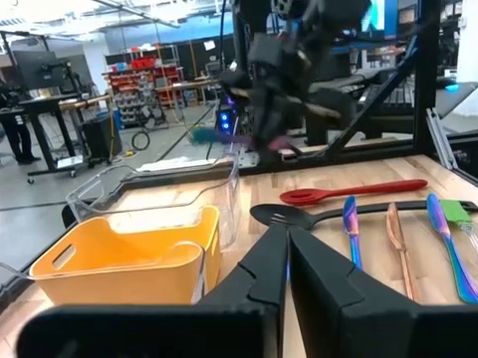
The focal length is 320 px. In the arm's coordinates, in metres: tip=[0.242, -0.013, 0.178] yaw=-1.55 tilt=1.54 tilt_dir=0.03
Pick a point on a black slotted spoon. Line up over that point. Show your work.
Black slotted spoon: pixel (286, 215)
Spot straight below the gripper: below the image
Offset right in the image ≈ 0.009 m
Offset up in the image ≈ 0.375 m
Image right, in the arm's axes = (cos(yaw), sin(yaw)) = (cos(-1.55), sin(-1.55)) = (0.021, -1.000)
Image up, in the arm's axes = (-sin(yaw), cos(yaw)) = (1.000, 0.021)
Move = offset right × image right + offset up × image up = 0.009 × (0.021, -1.000) + 0.375 × (1.000, 0.021) = (0.375, -0.001) m
New position = tip + move = (0.242, -0.013) + (0.375, -0.001) = (0.617, -0.014) m
Length of the move = √(0.375² + (-0.001)²) = 0.375 m
Lined up already (within 0.02 m)? 0.375 ≥ 0.02, so no
